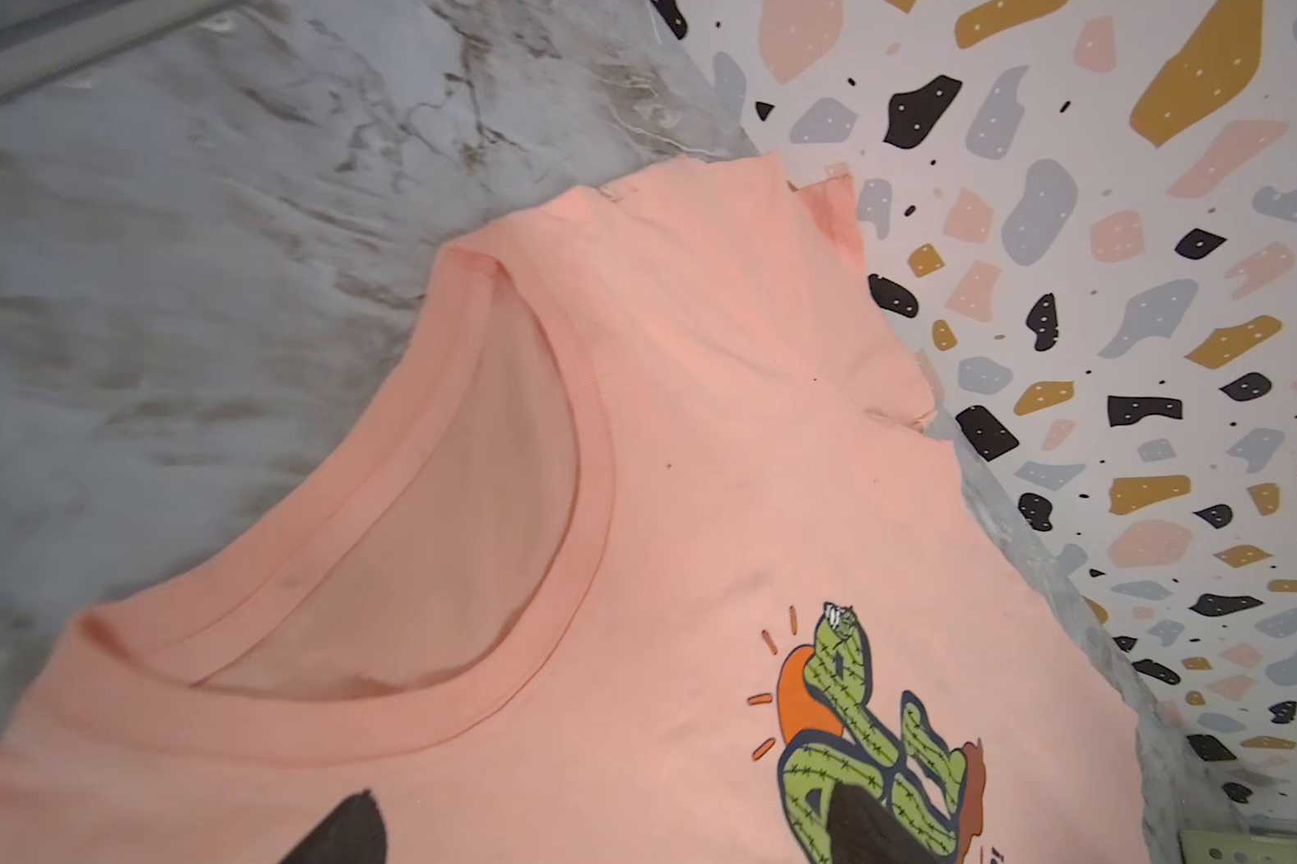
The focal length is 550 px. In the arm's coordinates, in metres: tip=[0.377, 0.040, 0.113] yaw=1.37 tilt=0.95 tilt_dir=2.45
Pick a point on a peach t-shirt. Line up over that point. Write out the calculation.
Peach t-shirt: at (631, 592)
Where the gripper would land: (423, 778)
Error right in the picture: about 0.079 m
Error up in the picture: about 0.062 m
Picture right, in the arm's axes = (cos(yaw), sin(yaw)) = (cos(1.37), sin(1.37)) = (0.199, 0.980)
Picture up, in the arm's axes = (-sin(yaw), cos(yaw)) = (-0.980, 0.199)
Move = error right * picture right + error up * picture up = 0.079 * (0.199, 0.980) + 0.062 * (-0.980, 0.199) = (-0.045, 0.090) m
Goal = tip + move = (0.377, 0.040) + (-0.045, 0.090) = (0.332, 0.130) m
Length of the move = sqrt((-0.045)^2 + 0.090^2) = 0.101 m
Lined up before the move (within 0.02 m)? 0.101 >= 0.02, so no
